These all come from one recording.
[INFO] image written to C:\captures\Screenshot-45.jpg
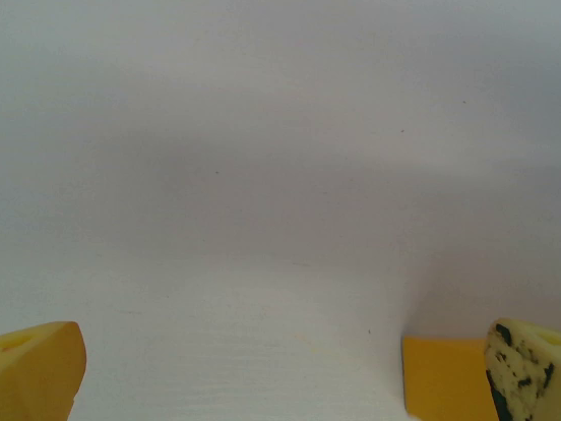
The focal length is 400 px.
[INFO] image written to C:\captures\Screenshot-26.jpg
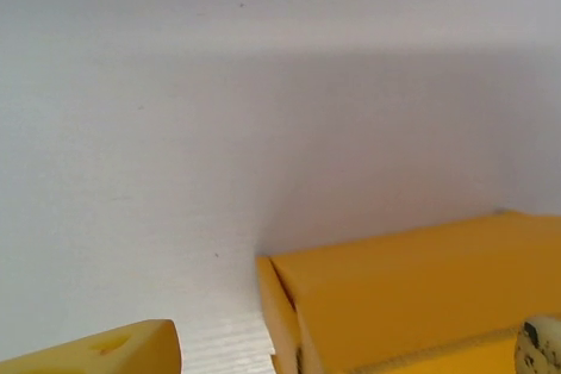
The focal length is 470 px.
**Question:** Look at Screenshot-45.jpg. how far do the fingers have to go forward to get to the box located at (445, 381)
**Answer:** 0.059 m.

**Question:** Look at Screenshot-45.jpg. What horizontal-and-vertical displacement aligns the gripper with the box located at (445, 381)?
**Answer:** 0.074 m right, 0.087 m down.

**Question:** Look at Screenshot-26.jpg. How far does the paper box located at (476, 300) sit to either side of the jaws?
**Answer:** 0.045 m right.

